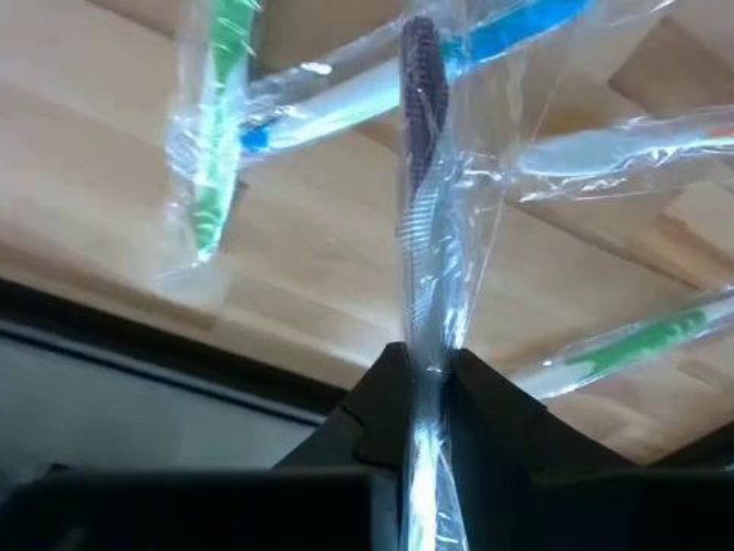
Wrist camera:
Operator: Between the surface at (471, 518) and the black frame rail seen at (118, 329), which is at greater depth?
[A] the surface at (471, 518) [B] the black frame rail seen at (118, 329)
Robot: B
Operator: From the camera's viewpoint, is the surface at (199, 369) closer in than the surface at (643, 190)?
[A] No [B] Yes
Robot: A
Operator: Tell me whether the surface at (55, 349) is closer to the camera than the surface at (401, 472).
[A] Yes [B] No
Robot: B
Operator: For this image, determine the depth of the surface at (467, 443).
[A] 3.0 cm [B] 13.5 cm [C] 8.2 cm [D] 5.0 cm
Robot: C
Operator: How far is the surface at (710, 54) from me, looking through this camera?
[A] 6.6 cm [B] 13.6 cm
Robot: B
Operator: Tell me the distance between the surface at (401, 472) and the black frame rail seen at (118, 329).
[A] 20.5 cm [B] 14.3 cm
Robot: A
